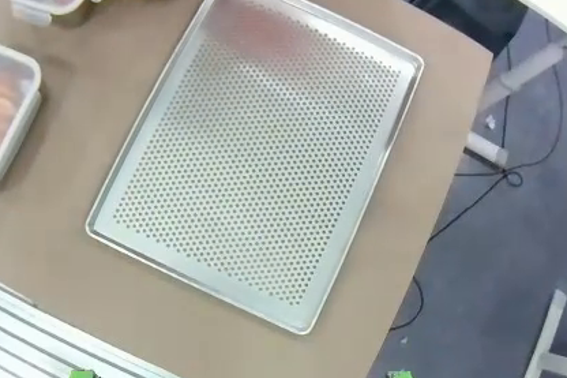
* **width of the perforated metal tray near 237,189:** 30.8 cm
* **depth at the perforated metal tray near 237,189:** 61.0 cm
